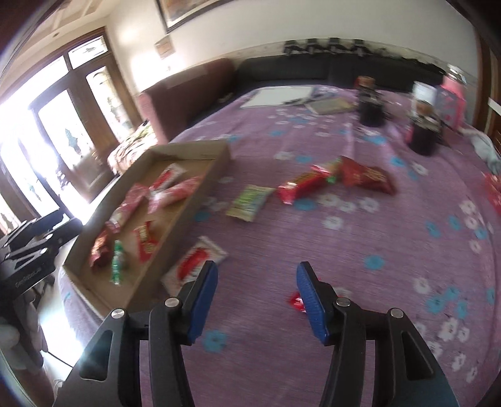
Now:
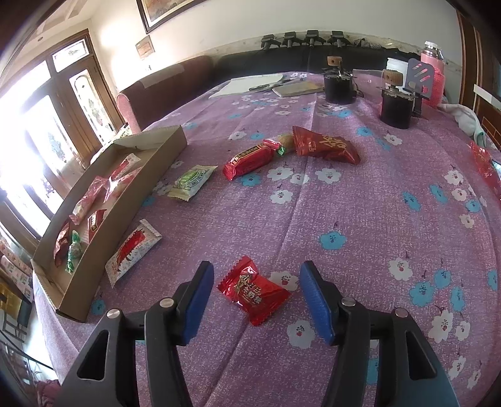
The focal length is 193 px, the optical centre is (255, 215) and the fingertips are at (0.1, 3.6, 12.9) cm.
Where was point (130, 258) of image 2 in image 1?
[194, 274]
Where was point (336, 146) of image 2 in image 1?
[376, 178]
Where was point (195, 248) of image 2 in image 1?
[261, 266]
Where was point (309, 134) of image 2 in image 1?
[356, 166]
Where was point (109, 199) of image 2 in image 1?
[157, 211]
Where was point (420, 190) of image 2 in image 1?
[440, 219]
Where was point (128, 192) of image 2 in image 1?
[187, 208]
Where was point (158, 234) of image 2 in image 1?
[224, 252]
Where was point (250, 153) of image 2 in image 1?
[306, 179]
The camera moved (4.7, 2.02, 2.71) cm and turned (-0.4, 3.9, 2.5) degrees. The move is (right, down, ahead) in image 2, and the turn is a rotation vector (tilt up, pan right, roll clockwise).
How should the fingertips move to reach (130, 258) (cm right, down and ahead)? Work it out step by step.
Same point in image 1: (194, 274)
Lens distortion: too large to triangulate
Depth by eye ≈ 15.0 cm
Right of the camera ≈ -11.7 cm
Down from the camera ≈ 4.0 cm
From the fingertips = (right, down, depth) - fingertips = (-11.7, 4.0, 15.0) - (0.1, 3.6, 12.9) = (-11.8, 0.4, 2.1) cm
Between the fingers? no
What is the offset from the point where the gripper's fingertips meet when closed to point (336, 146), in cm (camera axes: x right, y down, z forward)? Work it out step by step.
Same point in image 1: (376, 178)
Lens distortion: significant, but it mostly cancels in the depth
With the camera's turn undone = (376, 178) rotated by (0.4, -3.9, -2.5) degrees = (357, 173)
Shift in y = 173 - 146 = 27 px
Pixels from centre = 173 - 215 = -42 px
Depth = (focal length × move down - pixels from centre × move ahead) / shift = (193 × 2.02 - (-42) × 2.71) / 27 = (389.86 - (-113.82)) / 27 = 503.68 / 27 = 18.7 cm
Right of the camera ≈ 8.8 cm
Down from the camera ≈ -7.5 cm
From the fingertips = (right, down, depth) - fingertips = (8.8, -7.5, 18.7) - (0.1, 3.6, 12.9) = (8.7, -11.1, 5.8) cm
Between the fingers? no
